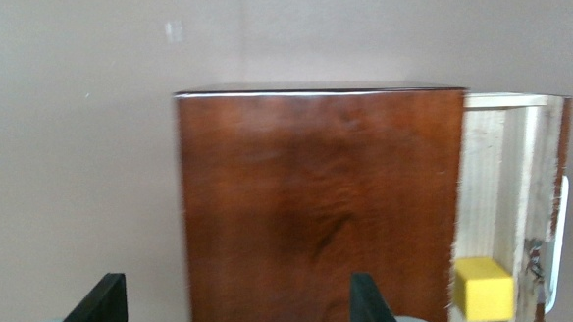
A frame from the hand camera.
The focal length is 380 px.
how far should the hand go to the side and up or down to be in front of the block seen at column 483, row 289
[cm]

24.3 cm right / 11.1 cm down.

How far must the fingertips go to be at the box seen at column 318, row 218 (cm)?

Approx. 20.0 cm.

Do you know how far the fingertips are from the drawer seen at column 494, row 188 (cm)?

Approx. 39.4 cm.

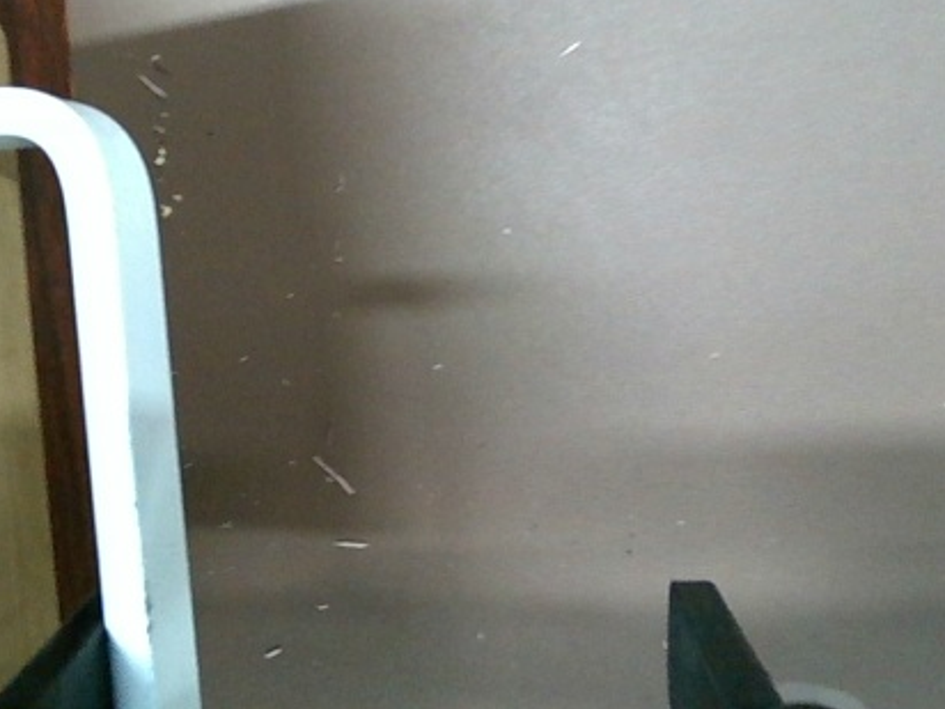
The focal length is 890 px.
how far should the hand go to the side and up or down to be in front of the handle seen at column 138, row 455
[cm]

3.8 cm left / 3.9 cm up.

